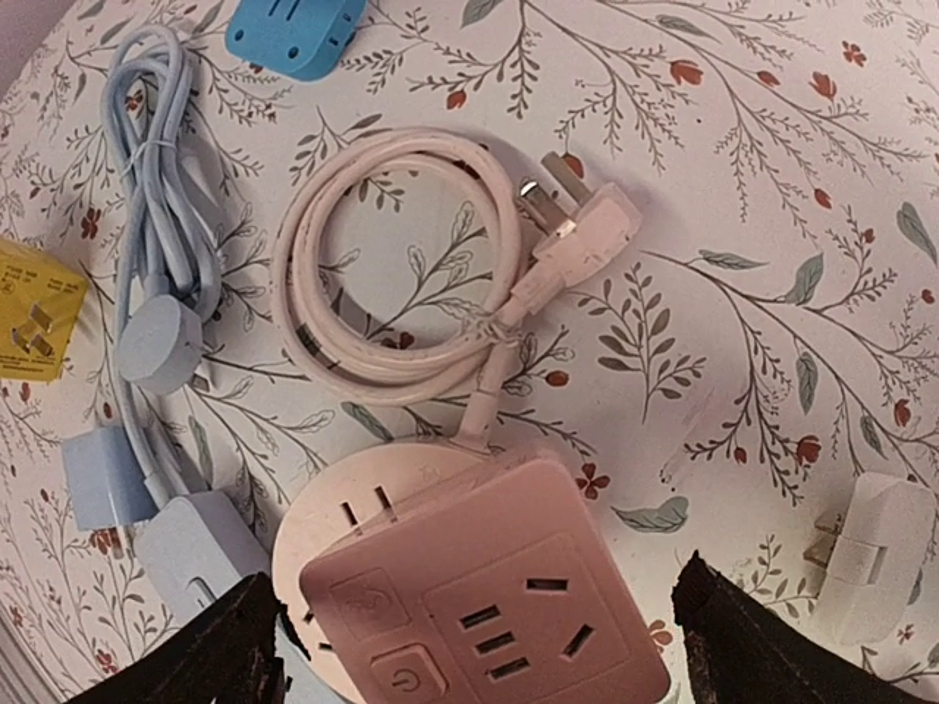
Input: In the image, is the blue adapter at 295,37 up or down from the white adapter at 477,593?
Output: up
Input: In the photo, is the blue adapter at 295,37 right or left of the white adapter at 477,593?
Output: left
Input: Is the blue adapter at 295,37 a place that the white adapter at 477,593 reaches by moving closer to the camera or farther from the camera?
Output: farther
